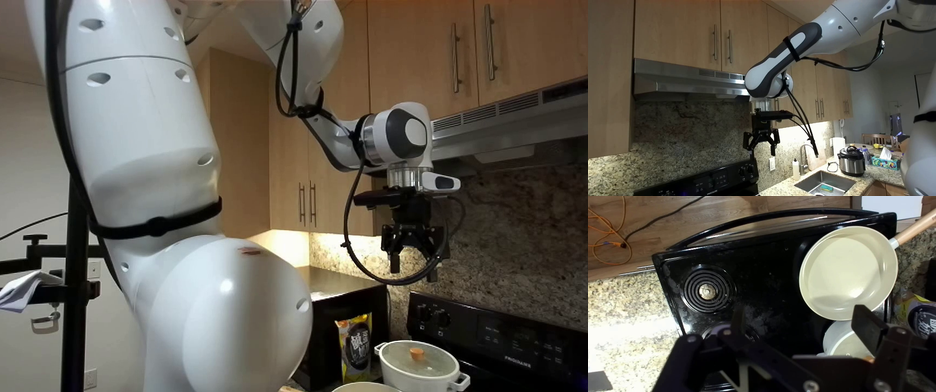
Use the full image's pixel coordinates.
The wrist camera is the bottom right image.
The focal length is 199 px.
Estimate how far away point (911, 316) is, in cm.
68.3
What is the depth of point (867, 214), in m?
0.636
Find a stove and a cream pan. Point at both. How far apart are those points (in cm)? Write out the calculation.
Stove: at (773, 285), depth ≈ 68.2 cm
Cream pan: at (846, 274), depth ≈ 66.4 cm
Difference across the image ≈ 24.4 cm
Depth difference = 68.2 − 66.4 = 1.8 cm
Straight-line distance = √(difference across the image² + depth difference²) = √(24.4² + 1.8²) = 24.5 cm
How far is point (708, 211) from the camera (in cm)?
148.0
